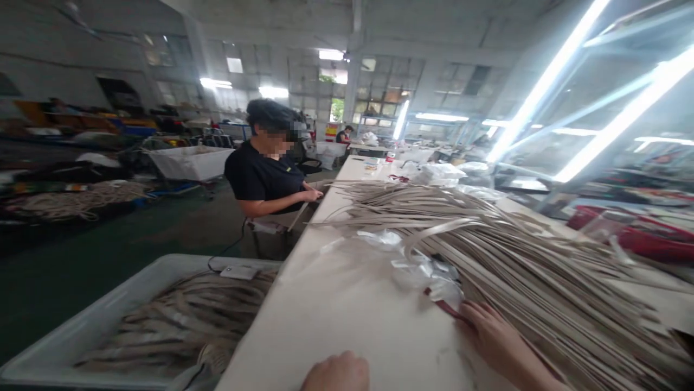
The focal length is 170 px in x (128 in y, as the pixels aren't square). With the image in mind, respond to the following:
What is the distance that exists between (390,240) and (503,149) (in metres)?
1.599

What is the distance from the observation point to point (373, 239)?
51.5 centimetres

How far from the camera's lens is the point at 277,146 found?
2.866 ft

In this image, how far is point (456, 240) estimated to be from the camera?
20.54 inches

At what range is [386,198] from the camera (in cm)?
74.4

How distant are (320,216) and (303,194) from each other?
235 millimetres

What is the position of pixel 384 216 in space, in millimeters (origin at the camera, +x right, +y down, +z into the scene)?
(132, 89, 620)

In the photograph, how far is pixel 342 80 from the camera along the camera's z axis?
733.5cm

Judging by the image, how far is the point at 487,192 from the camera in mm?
1154

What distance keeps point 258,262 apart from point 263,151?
2.448ft

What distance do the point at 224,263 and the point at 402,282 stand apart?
0.865m

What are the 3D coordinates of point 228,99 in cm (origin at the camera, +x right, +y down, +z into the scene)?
(-522.3, -565.4, 738.8)

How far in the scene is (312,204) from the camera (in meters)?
1.124

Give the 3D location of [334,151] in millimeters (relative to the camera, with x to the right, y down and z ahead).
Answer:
(-347, -1544, 4282)

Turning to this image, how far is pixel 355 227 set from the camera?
61.5 centimetres

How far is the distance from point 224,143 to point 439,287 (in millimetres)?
5304

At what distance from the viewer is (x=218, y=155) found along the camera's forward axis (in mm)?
2003

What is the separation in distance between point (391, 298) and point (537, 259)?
45.6 cm
